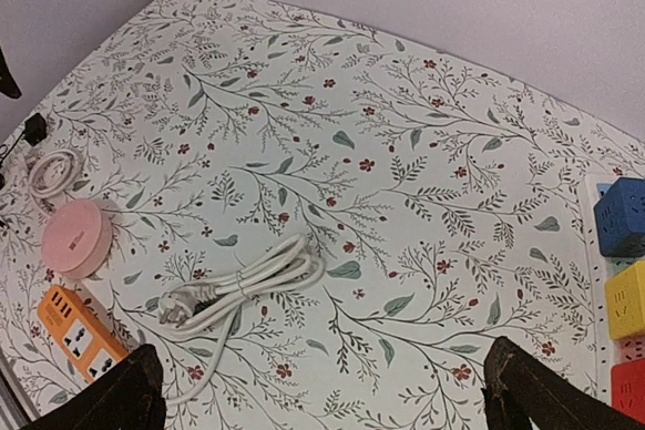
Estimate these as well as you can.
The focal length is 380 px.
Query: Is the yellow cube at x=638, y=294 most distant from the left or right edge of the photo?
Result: left
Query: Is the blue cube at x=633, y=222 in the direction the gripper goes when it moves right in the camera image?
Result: yes
